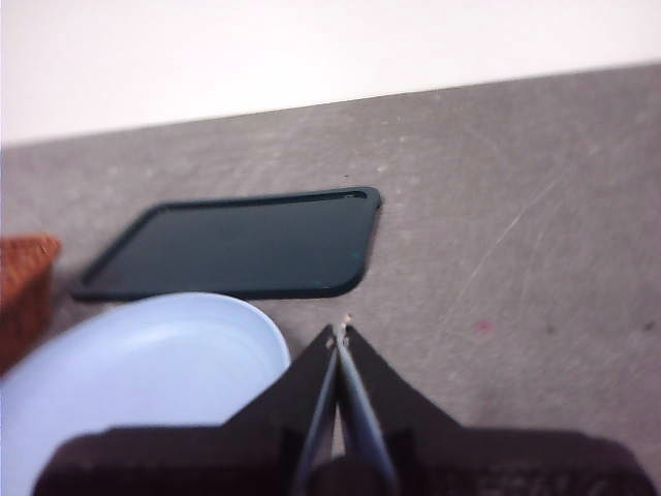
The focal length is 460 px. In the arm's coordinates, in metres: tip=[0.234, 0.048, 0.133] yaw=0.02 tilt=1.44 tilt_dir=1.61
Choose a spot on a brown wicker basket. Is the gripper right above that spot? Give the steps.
Brown wicker basket: at (33, 315)
Spot straight below the gripper: below the image
Offset right in the image ≈ -0.254 m
Offset up in the image ≈ 0.197 m
Image right, in the arm's axes = (cos(yaw), sin(yaw)) = (cos(0.02), sin(0.02)) = (1.000, 0.020)
Image up, in the arm's axes = (-sin(yaw), cos(yaw)) = (-0.020, 1.000)
Move = offset right × image right + offset up × image up = -0.254 × (1.000, 0.020) + 0.197 × (-0.020, 1.000) = (-0.258, 0.192) m
New position = tip + move = (0.234, 0.048) + (-0.258, 0.192) = (-0.024, 0.240) m
Length of the move = √((-0.258)² + 0.192²) = 0.322 m
Lined up (within 0.02 m)? 0.322 ≥ 0.02, so no
